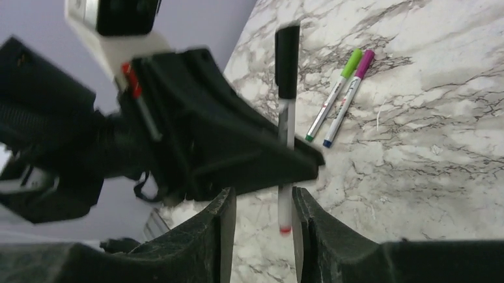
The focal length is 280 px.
sideways offset of the magenta cap located at x=366, y=58 from fingertips = 12.5 cm right
the black cap located at x=286, y=42 lateral side vs the fingertips = right
the magenta cap located at x=366, y=58 distance along gripper axis = 25.1 cm
fingers to the black cap located at x=286, y=42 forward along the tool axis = 6.2 cm
